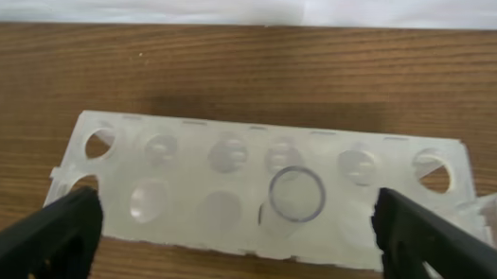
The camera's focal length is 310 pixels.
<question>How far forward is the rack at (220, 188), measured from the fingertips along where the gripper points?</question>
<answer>approx. 3 cm</answer>
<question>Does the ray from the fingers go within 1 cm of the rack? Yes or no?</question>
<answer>no</answer>
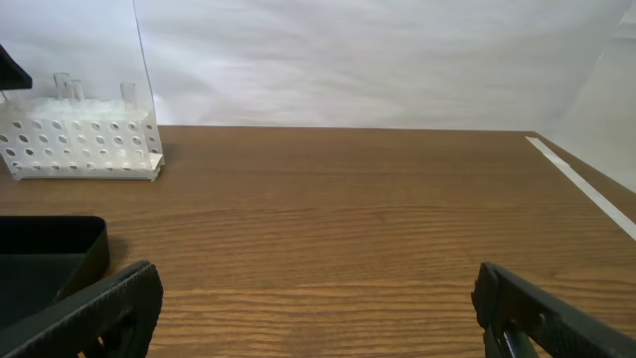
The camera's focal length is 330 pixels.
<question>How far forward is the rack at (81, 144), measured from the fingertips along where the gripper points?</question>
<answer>approx. 31 cm</answer>
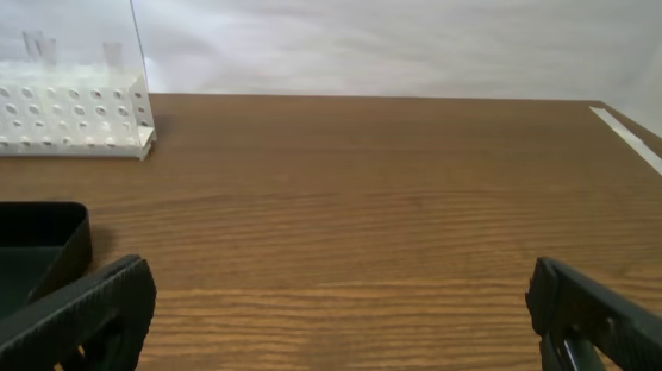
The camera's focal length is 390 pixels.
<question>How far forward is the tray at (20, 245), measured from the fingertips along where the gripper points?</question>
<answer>approx. 17 cm</answer>
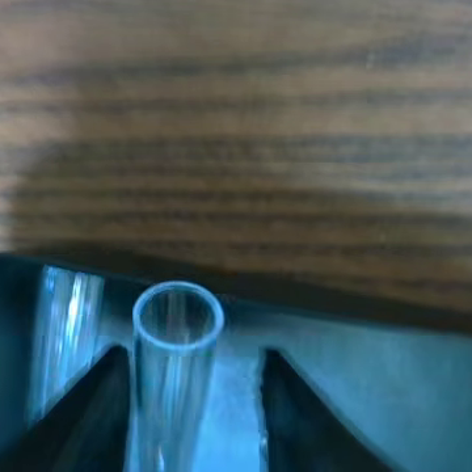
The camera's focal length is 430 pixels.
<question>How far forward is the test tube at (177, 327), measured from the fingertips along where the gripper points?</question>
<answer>approx. 3 cm</answer>
